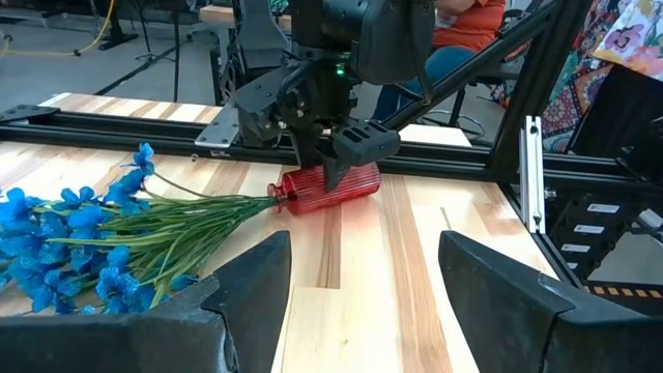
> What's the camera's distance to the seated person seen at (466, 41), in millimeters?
1932 millimeters.
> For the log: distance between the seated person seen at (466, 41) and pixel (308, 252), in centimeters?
199.3 centimeters.
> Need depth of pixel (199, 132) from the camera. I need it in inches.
20.4 inches.
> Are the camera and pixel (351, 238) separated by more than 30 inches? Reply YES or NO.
NO.
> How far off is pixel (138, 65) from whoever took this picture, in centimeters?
320.9 centimeters.
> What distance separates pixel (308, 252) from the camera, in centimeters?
35.3 centimeters.
